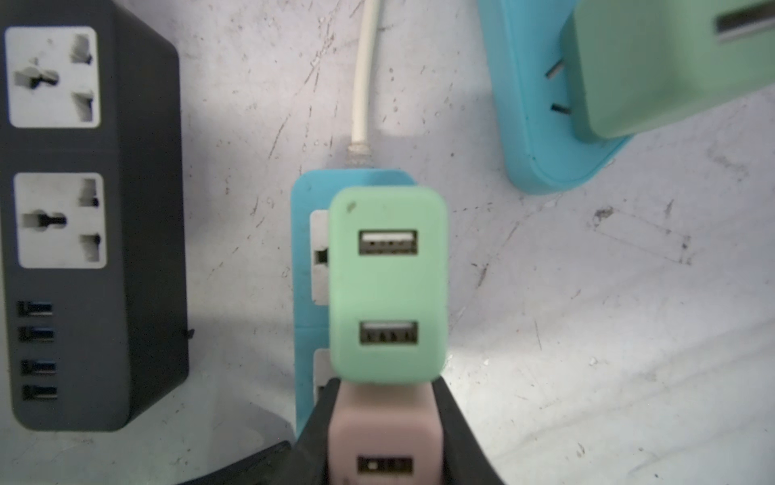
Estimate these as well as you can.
depth order the green block adapter seen at (388, 226) vs the blue power strip seen at (553, 162) - farther ... the blue power strip
the green block adapter seen at (388, 226) longest visible dimension ... 0.039 meters
object width the green block adapter seen at (388, 226) ... 0.025 meters
Euclidean distance the blue power strip seen at (553, 162) to the green block adapter seen at (388, 226) ... 0.079 meters
